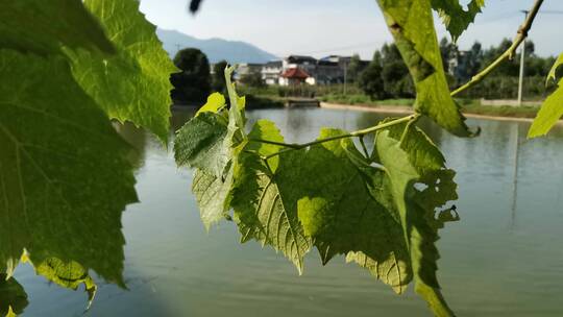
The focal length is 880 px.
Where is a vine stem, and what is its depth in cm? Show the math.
Pixel: (336, 137)
Edges: (250, 141), (419, 116)
Apparent size = sqrt((419 - 250)^2 + (141 - 116)^2) = 171 px
True size ≈ 13.5 cm
Depth = focal length * true size / apparent size = 880 * 13.5 / 171 = 69.5 cm
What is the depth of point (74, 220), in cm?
69.3
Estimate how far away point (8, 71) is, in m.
0.69
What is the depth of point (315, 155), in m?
0.70
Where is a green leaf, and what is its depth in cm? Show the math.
Pixel: (350, 213)
Edges: (311, 148), (400, 292)
Apparent size = sqrt((400 - 311)^2 + (292 - 148)^2) = 169 px
True size ≈ 13.5 cm
Depth = focal length * true size / apparent size = 880 * 13.5 / 169 = 70.3 cm
